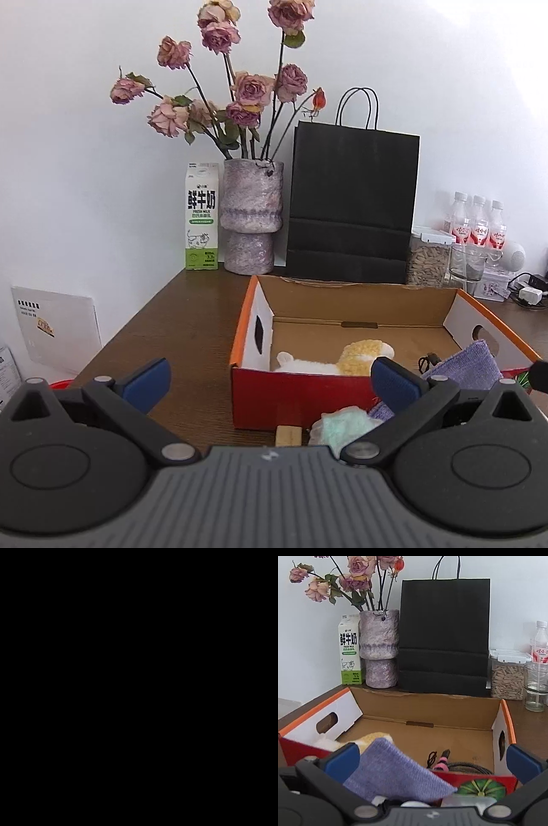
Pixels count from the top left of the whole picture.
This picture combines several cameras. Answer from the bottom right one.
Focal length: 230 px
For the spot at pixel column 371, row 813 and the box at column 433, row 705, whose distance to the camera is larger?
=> I'd go with the box at column 433, row 705.
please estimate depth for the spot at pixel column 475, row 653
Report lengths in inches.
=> It's roughly 22.5 in from the lens.
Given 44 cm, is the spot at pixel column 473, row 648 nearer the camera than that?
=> no
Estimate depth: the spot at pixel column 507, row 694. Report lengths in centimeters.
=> 58.7 cm or so.
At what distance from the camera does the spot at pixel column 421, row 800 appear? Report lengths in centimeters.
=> The depth is 23.5 cm.
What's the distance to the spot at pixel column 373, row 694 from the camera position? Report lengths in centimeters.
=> Looks like 47.9 cm.
